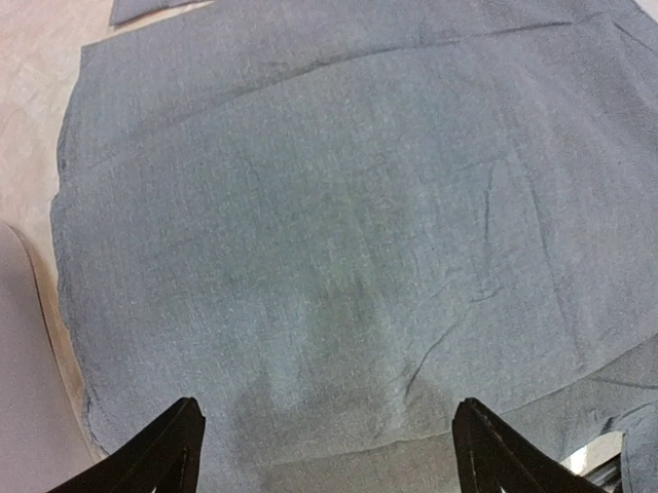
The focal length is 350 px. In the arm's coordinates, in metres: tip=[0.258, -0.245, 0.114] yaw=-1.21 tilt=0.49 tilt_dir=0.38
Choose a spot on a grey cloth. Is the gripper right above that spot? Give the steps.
Grey cloth: pixel (343, 218)
Going straight down, the gripper lands at: (329, 338)
Gap right in the image ≈ 0.008 m
Gap up in the image ≈ 0.073 m
Image right, in the arm's axes = (cos(yaw), sin(yaw)) = (cos(-1.21), sin(-1.21)) = (0.353, -0.936)
Image up, in the arm's axes = (-sin(yaw), cos(yaw)) = (0.936, 0.353)
Move = gap right × image right + gap up × image up = 0.008 × (0.353, -0.936) + 0.073 × (0.936, 0.353) = (0.071, 0.018) m
New position = tip + move = (0.258, -0.245) + (0.071, 0.018) = (0.329, -0.227) m
Length of the move = √(0.071² + 0.018²) = 0.073 m
Lined up (within 0.02 m)? 0.073 ≥ 0.02, so no
